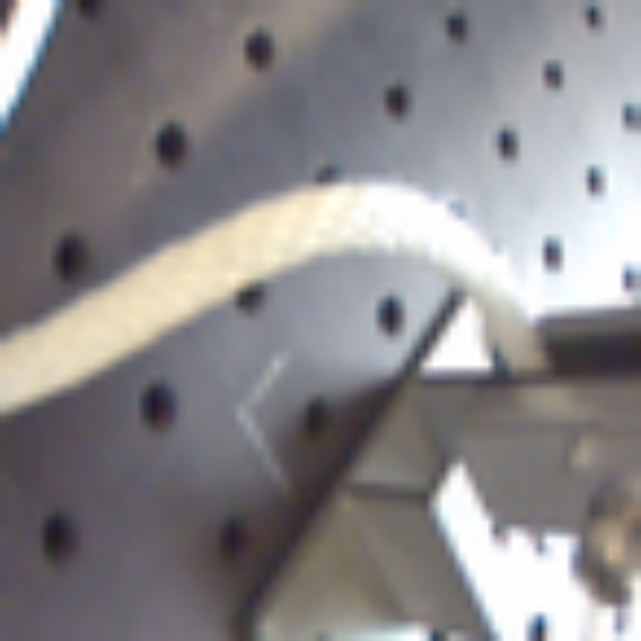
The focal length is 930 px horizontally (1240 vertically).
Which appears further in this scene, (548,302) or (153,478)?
(548,302)

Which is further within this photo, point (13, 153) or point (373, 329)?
point (373, 329)

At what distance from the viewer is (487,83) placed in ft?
0.700

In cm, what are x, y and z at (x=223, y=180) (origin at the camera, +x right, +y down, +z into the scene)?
(-1.8, -1.9, 16.9)

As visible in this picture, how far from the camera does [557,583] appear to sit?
0.222 meters

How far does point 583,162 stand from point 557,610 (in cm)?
8.7

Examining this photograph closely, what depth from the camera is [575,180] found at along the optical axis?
0.232 m

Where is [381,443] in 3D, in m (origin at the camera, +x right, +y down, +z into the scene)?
(0.012, 0.018, 0.183)

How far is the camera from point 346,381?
0.184 m

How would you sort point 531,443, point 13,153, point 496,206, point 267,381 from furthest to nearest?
point 496,206 → point 267,381 → point 13,153 → point 531,443

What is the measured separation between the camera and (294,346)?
177 millimetres

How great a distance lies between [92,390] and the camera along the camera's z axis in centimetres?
15.2

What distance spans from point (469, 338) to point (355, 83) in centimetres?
4.8

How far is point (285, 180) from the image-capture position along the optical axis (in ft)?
0.581

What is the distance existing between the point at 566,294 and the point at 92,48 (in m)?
0.128

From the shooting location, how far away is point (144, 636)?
6.11 inches

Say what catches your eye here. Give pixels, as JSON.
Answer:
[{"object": "braided cable", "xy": [188, 267]}]

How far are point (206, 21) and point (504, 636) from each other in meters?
0.103
